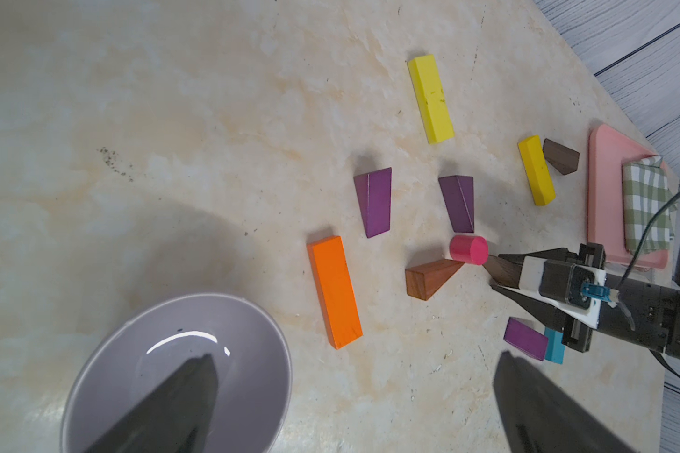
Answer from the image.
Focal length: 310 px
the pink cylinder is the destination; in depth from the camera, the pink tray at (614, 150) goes closer
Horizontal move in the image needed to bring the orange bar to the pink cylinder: right.
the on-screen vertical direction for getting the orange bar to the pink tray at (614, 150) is up
